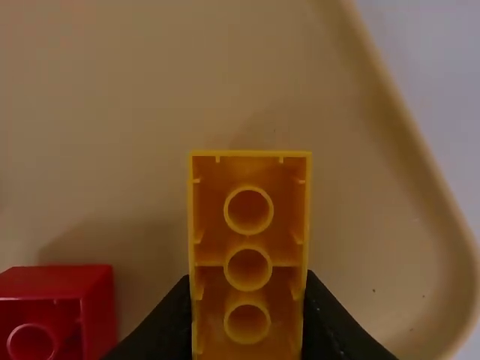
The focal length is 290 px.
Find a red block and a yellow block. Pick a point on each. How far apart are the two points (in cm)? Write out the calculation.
Red block: pixel (97, 304), depth: about 8.8 cm
Yellow block: pixel (208, 247), depth: about 8.6 cm
Difference in the image plane: about 3.9 cm
Depth difference = 8.8 - 8.6 = 0.2 cm
Distance = sqrt(difference in the image plane^2 + depth difference^2) = sqrt(3.9^2 + 0.2^2) = 3.9 cm
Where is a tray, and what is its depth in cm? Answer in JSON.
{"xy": [151, 97], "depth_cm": 9.6}
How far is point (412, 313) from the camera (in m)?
0.109
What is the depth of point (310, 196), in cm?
10.2
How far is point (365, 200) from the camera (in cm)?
10.3
